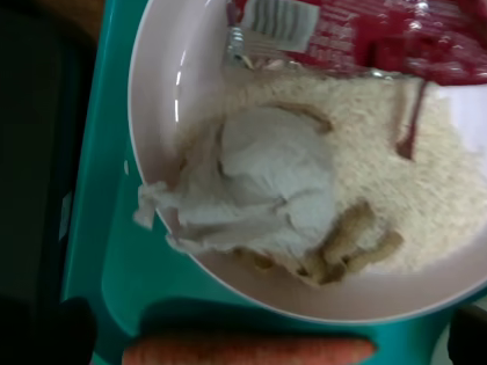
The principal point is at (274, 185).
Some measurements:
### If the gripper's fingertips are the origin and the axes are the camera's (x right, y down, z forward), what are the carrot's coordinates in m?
(-0.043, 0.049, 0.084)

